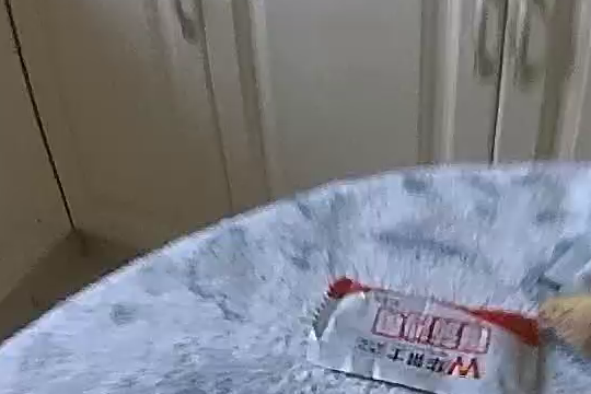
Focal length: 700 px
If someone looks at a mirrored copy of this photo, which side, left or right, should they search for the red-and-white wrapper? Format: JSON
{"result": "left"}

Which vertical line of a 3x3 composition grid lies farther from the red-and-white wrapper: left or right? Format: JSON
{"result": "left"}

